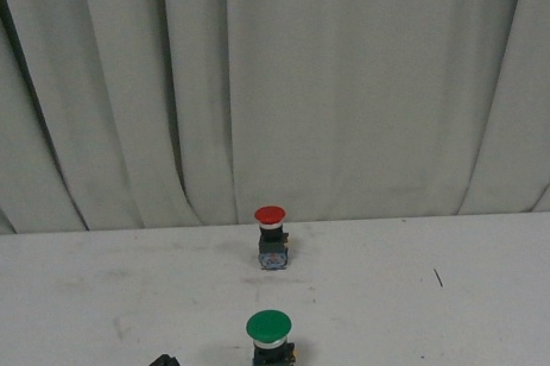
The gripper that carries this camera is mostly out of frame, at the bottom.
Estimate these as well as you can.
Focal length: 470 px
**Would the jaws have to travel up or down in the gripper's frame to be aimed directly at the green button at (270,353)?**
down

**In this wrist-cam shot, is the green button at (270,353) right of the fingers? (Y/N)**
N

